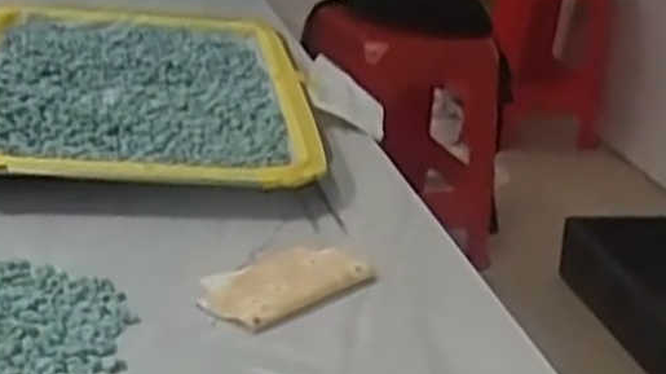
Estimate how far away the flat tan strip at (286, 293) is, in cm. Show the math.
Edge pixels: (210, 312), (360, 258)
Real span ≈ 6.4 cm
Apparent span = √((360 − 210)² + (312 − 258)²) = 159 px
Focal length ≈ 1020 px
Distance = focal length × real span / apparent span = 1020 × 6.4 / 159 = 41.1 cm
